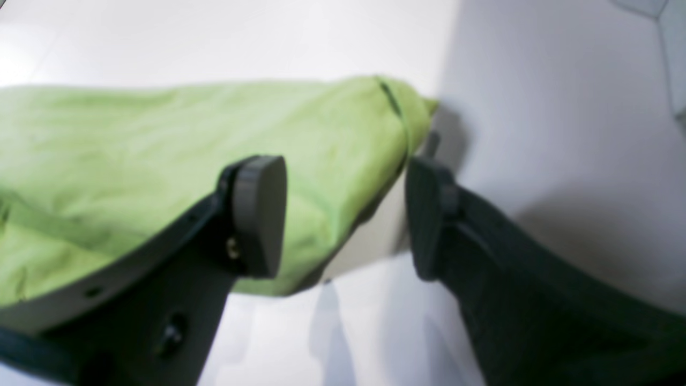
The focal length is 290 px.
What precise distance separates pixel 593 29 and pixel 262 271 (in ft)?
1.014

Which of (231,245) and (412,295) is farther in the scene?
(412,295)

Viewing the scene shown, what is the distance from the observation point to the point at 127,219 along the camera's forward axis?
194 mm

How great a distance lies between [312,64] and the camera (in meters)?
0.261

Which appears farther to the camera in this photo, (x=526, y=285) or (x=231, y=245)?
(x=231, y=245)

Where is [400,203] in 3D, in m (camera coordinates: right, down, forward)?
(0.041, 0.008, 0.214)

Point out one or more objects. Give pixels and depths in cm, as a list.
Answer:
- table (536, 108): 22.0 cm

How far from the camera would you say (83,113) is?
268 millimetres

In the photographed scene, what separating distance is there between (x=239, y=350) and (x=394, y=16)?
0.297 metres

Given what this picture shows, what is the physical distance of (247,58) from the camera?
0.899ft

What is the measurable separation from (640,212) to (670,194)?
2.4 centimetres

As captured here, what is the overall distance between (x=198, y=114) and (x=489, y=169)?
23.9 centimetres

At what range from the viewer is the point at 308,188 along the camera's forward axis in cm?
20.3

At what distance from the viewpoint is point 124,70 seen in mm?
293

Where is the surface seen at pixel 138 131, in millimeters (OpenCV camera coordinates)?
(-179, -54, 254)

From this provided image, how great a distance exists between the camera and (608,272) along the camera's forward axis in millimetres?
182

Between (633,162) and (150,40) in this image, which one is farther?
(150,40)

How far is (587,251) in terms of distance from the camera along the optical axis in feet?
0.615
